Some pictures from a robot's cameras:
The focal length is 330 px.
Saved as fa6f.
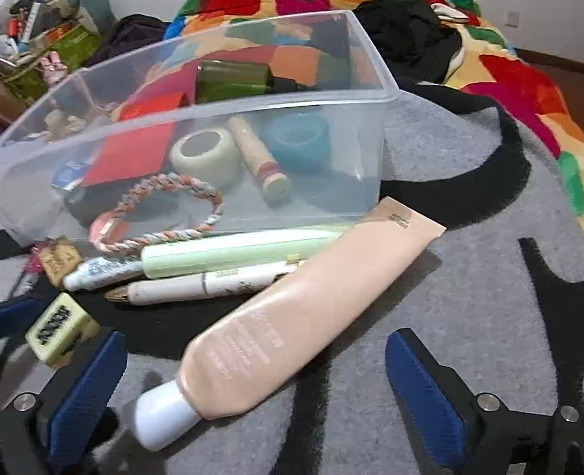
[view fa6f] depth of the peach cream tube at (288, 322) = 117 millimeters
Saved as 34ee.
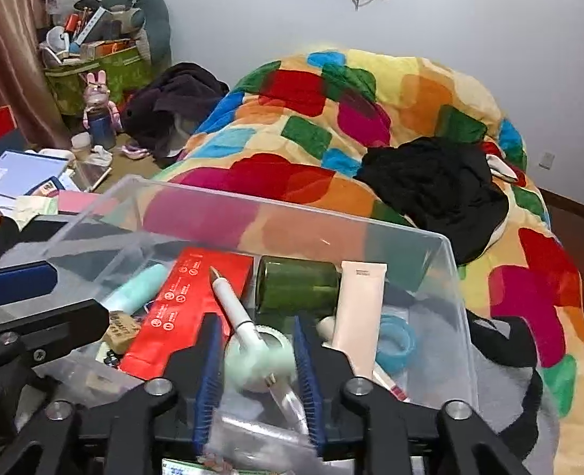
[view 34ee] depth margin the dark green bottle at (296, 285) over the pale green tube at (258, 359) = 47 millimeters
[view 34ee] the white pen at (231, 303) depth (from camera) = 199 millimeters
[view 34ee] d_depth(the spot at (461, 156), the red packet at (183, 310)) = 446 millimeters
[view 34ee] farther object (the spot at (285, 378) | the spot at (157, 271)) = The spot at (157, 271)
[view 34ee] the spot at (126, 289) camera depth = 226 millimeters
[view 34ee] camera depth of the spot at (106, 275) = 237 millimeters
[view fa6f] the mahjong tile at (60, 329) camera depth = 123 millimeters
